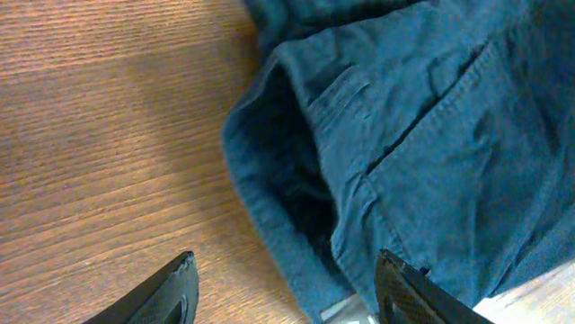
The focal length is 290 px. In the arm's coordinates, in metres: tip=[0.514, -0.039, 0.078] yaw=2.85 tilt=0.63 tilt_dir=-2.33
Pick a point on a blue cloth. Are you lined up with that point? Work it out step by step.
Blue cloth: pixel (400, 127)
Spot straight below the gripper: (242, 230)
Offset right in the picture ~ 0.115 m
Offset up in the picture ~ 0.072 m
Picture right, in the arm's axes = (cos(yaw), sin(yaw)) = (cos(2.85), sin(2.85)) = (-0.958, 0.287)
Picture up, in the arm's axes = (-sin(yaw), cos(yaw)) = (-0.287, -0.958)
Move = offset right * picture right + offset up * picture up = 0.115 * (-0.958, 0.287) + 0.072 * (-0.287, -0.958) = (-0.131, -0.036) m
Goal = tip + move = (0.514, -0.039) + (-0.131, -0.036) = (0.383, -0.075) m
Distance to move = sqrt((-0.131)**2 + (-0.036)**2) = 0.136 m
Lined up (within 0.02 m)? 0.136 >= 0.02, so no
